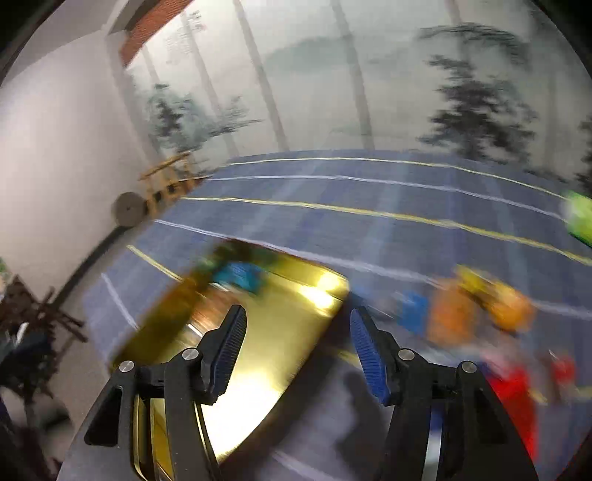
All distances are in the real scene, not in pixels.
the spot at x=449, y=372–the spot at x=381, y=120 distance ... 109.0 cm
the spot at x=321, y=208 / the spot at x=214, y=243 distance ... 19.4 cm
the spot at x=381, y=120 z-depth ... 87.6 cm
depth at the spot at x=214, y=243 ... 38.1 cm
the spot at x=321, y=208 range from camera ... 37.6 cm
